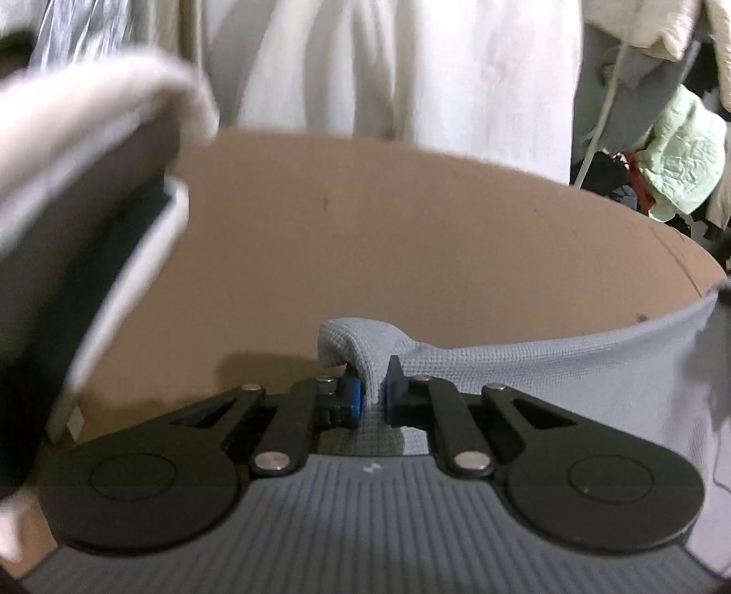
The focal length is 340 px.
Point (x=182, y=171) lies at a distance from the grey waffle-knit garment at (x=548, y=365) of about 43.2 cm.
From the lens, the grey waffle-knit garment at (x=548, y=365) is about 20.2 cm away.
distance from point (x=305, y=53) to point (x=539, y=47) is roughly 53.1 cm
